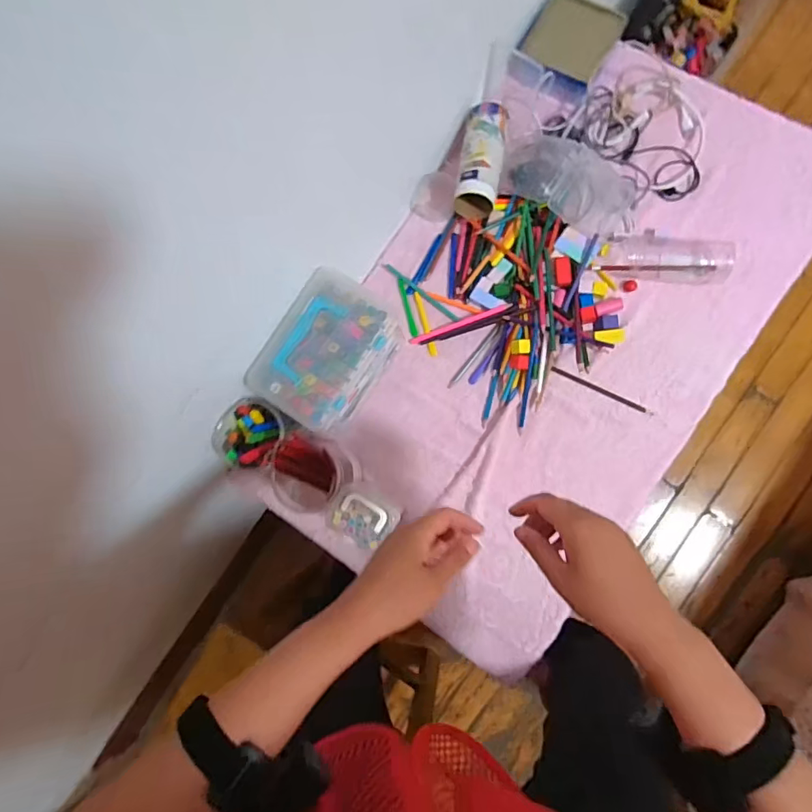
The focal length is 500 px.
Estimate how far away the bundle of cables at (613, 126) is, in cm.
76.8
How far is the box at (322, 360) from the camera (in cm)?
73.0
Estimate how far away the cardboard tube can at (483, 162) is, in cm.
76.8
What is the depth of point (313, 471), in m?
0.674
